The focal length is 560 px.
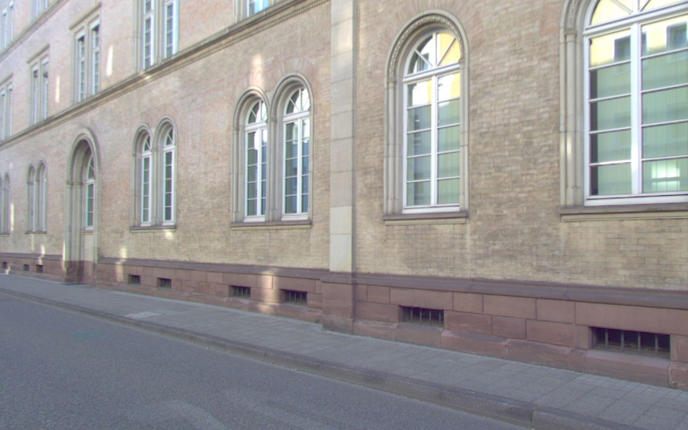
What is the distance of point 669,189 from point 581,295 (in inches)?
63.0

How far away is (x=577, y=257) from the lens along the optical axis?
6.15 meters

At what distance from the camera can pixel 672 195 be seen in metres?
5.65

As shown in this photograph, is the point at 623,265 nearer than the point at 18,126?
Yes

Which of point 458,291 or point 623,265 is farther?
point 458,291

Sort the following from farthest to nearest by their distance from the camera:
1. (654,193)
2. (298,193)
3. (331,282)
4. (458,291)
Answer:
(298,193) > (331,282) > (458,291) > (654,193)

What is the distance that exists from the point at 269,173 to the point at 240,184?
1258 millimetres

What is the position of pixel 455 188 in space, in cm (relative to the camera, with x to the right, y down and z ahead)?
(168, -38, 828)

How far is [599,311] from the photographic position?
19.2 ft

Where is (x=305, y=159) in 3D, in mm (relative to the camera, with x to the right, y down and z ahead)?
(-731, -1049, 10983)

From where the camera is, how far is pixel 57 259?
820 inches

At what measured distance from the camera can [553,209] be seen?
641cm

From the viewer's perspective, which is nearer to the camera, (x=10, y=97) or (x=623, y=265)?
(x=623, y=265)

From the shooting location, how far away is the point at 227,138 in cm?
1249

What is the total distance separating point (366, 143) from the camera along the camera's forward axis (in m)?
8.75

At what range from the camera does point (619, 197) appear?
19.9ft

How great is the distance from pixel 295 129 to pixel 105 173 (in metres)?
9.14

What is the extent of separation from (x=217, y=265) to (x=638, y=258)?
29.9 ft

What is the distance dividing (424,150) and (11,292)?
48.9ft

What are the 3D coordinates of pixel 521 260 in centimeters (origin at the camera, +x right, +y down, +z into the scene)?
(218, 55, 666)

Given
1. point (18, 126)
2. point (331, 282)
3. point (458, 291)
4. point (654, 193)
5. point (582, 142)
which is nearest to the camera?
point (654, 193)

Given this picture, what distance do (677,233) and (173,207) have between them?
1222cm

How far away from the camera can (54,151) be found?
21.6 meters
